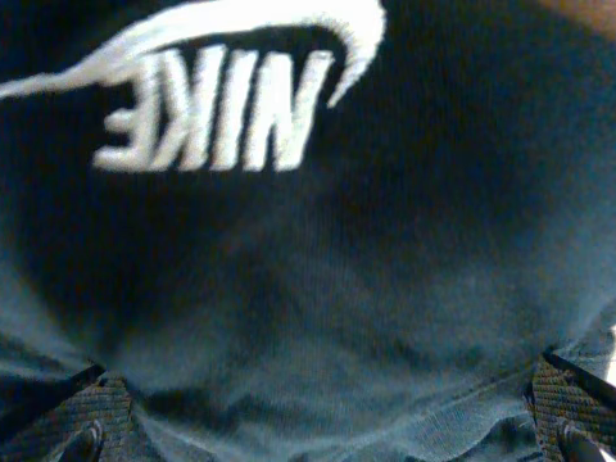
- I'd like the distance from the camera to the white NIKE logo @ (211,103). A rough figure will do.
- 3 in
- Depth estimate for the surface at (580,385), please. A rough figure will do.
- 3 in
- Quick sanity check: the surface at (229,50) more than 8 in out from the camera? Yes or no?
- no
- Quick sanity check: the surface at (68,117) more than 2 in out from the camera? Yes or no?
- yes
